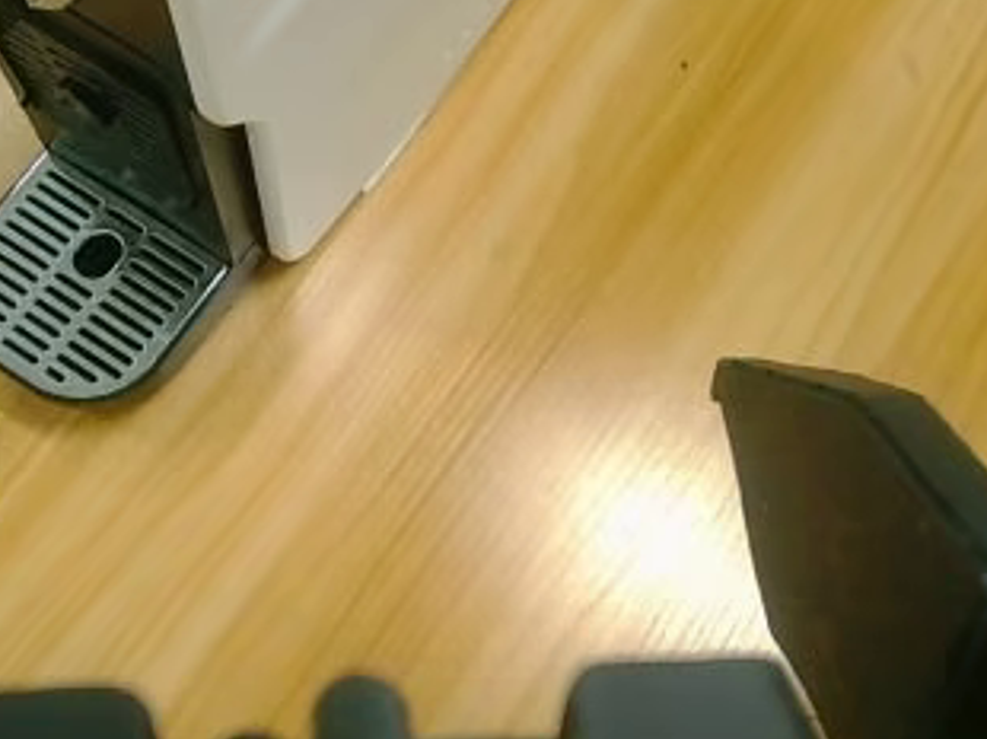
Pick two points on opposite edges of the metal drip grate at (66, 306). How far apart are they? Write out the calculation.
True span ~ 7.2 cm
Edges: (22, 377), (131, 205)
Span in pixels = sqrt((131 - 22)**2 + (377 - 205)**2) = 204 px
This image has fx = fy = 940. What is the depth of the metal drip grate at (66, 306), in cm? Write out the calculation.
Depth = focal length * true span / span in pixels = 940 * 7.2 / 204 = 33.2 cm
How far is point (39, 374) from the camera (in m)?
0.32
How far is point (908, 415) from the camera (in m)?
0.09
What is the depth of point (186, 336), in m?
0.33
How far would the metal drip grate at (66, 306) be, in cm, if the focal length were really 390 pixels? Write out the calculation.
Depth = focal length * true span / span in pixels = 390 * 7.2 / 204 = 13.8 cm
